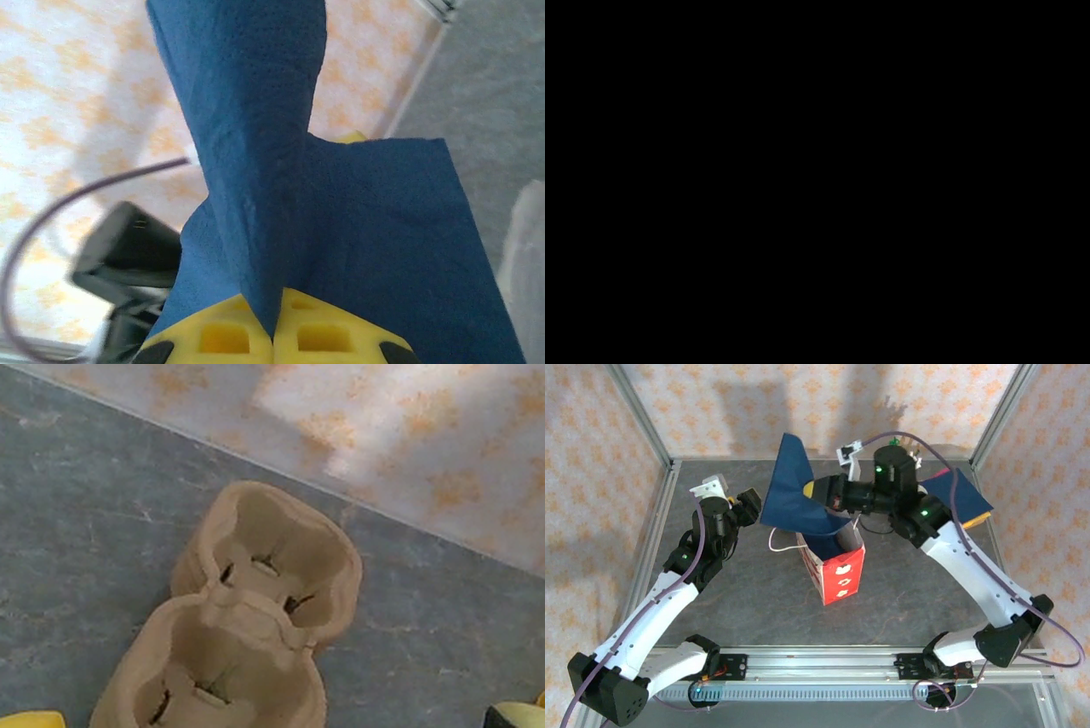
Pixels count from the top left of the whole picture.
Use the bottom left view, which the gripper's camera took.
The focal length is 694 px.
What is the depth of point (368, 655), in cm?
52.3
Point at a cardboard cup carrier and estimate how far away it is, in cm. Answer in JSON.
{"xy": [229, 686], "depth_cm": 38.7}
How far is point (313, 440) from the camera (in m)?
0.63
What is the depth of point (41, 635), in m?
0.41
